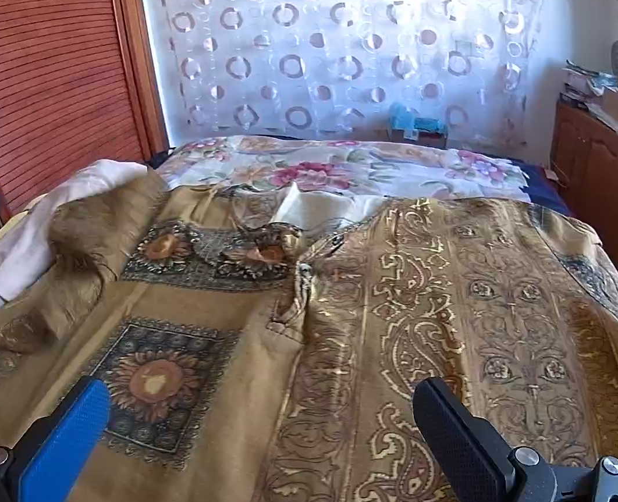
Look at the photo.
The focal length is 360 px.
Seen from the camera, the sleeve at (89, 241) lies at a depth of 30.9 centimeters.
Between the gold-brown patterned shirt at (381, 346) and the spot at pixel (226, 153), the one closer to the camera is the gold-brown patterned shirt at (381, 346).
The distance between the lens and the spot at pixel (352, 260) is 29.6 centimeters.
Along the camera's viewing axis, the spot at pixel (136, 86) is 115.7 centimeters out.
